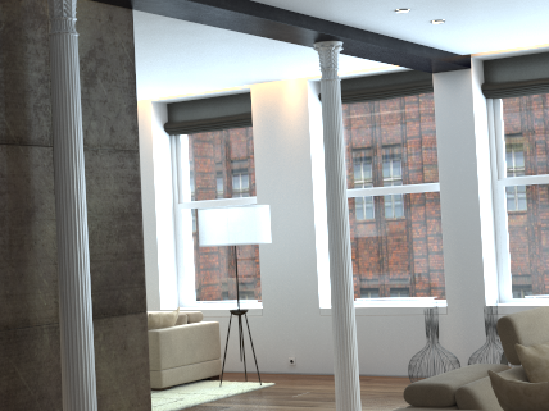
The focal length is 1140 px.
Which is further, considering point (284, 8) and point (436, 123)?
point (436, 123)

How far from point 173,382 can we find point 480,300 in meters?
3.00

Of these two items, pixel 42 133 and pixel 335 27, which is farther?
pixel 335 27

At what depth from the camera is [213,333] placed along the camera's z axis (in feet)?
37.7

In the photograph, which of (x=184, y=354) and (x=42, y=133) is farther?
(x=184, y=354)

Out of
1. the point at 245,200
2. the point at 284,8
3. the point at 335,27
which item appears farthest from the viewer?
the point at 245,200

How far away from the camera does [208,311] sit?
12.3m

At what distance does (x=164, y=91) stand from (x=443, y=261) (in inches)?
133

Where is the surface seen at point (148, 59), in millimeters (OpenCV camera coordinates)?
(-1083, -1255, 9735)

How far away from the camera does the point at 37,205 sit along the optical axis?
6356 millimetres

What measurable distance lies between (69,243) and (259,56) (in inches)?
164

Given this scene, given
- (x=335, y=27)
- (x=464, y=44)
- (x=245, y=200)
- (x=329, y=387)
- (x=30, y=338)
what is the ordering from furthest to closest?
(x=245, y=200), (x=329, y=387), (x=464, y=44), (x=335, y=27), (x=30, y=338)

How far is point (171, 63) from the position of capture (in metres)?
10.0

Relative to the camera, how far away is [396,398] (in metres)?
9.63

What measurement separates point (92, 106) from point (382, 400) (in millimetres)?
4106

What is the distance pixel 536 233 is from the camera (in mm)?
10624

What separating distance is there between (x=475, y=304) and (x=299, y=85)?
9.44ft

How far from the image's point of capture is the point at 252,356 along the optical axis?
12.0 metres

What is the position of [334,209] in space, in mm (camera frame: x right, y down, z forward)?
(455, 28, 8660)

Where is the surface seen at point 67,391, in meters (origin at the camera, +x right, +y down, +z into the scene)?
(-1.12, 1.00, 6.16)

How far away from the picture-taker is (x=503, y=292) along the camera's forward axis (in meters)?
10.8

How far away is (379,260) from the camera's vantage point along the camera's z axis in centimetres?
1152

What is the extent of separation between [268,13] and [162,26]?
0.96 metres
